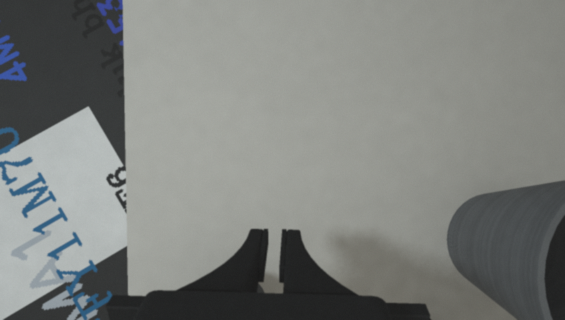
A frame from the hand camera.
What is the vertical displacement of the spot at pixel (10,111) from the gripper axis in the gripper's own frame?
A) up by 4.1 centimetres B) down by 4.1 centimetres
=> A)
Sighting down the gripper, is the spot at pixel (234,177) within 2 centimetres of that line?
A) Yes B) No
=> B)
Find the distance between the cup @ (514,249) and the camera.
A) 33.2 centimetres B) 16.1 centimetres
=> B)
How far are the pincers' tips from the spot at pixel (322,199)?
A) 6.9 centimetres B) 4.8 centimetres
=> A)
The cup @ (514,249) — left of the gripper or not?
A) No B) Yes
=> A)
